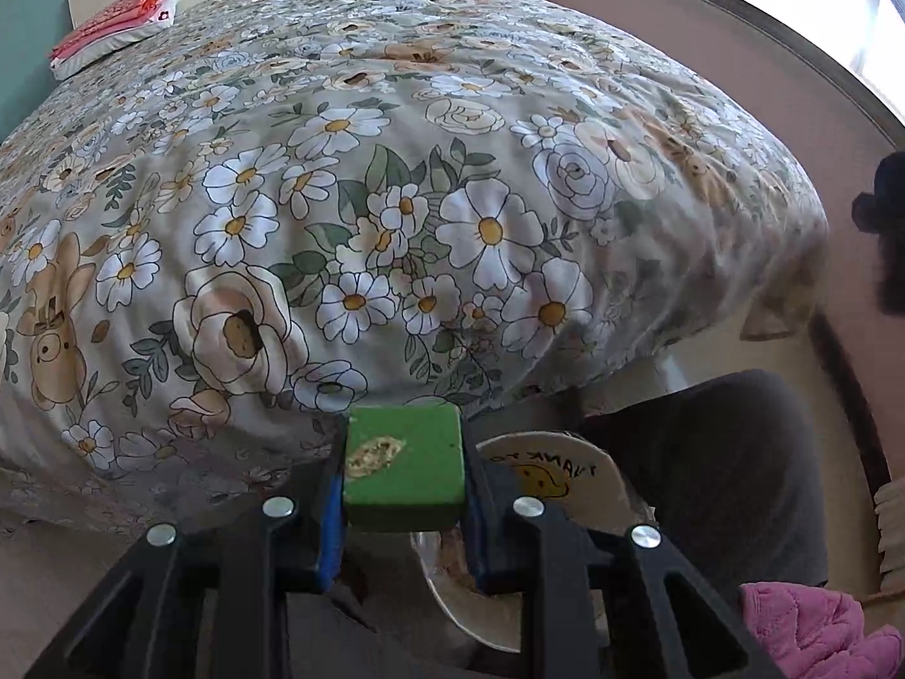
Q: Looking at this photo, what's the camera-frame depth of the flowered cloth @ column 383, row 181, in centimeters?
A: 25.2
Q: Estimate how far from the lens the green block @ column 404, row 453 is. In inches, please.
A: 3.7
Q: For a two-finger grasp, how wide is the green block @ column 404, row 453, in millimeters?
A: 29
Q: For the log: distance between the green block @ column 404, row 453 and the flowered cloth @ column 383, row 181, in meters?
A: 0.208
